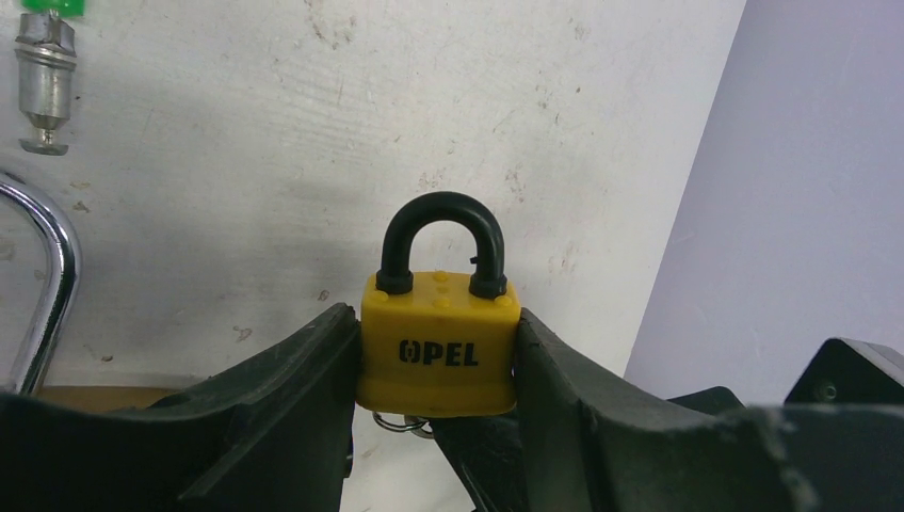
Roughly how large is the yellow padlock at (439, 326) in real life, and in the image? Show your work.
Actual span ~ 6.2 cm
Endpoints: (435, 417), (445, 193)
Span in the image = sqrt((445 - 435)**2 + (417 - 193)**2) = 224 px
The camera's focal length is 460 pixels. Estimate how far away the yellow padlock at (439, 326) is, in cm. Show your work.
Distance from the camera = focal length * actual span / span in the image = 460 * 6.2 / 224 = 12.7 cm
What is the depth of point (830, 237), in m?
0.504
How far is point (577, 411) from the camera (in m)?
0.071
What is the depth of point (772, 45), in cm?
54.6
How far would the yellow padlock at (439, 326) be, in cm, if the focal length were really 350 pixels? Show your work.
Distance from the camera = focal length * actual span / span in the image = 350 * 6.2 / 224 = 9.7 cm
